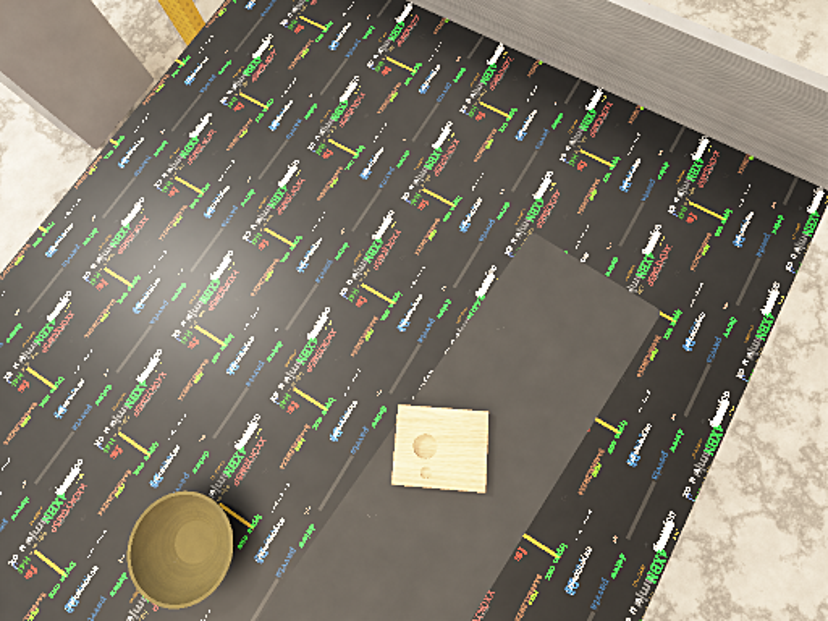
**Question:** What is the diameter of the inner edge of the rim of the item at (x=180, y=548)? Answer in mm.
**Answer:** 119 millimetres

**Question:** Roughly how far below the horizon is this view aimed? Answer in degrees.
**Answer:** 76°

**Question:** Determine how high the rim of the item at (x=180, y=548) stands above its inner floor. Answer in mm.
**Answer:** 35 millimetres

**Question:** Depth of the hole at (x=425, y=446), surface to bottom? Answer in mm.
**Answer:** 10 millimetres

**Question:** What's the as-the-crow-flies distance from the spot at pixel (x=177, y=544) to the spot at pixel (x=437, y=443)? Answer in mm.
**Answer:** 347 millimetres

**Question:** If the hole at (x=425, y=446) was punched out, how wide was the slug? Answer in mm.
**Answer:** 30 millimetres

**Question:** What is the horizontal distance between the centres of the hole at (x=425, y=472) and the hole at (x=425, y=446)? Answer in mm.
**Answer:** 31 millimetres

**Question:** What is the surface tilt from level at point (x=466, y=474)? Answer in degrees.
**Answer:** 0°

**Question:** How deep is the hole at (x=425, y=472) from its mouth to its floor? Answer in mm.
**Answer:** 5 millimetres

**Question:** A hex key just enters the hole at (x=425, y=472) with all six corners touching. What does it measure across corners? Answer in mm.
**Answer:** 14 millimetres

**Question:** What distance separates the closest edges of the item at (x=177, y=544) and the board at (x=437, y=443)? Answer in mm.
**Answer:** 194 millimetres

